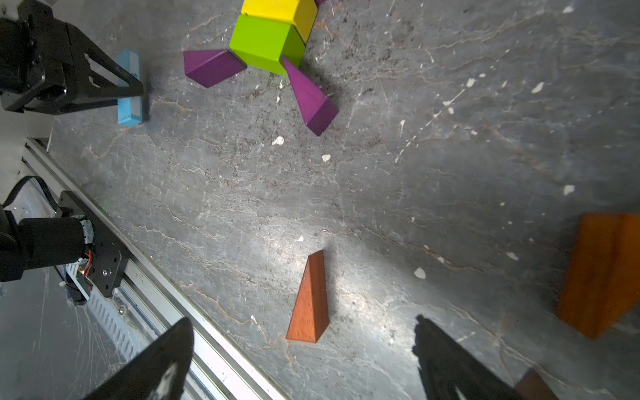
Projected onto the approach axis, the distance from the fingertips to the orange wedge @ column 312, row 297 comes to 0.056 m.
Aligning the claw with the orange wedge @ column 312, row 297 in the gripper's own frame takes 0.001 m right and 0.046 m down.
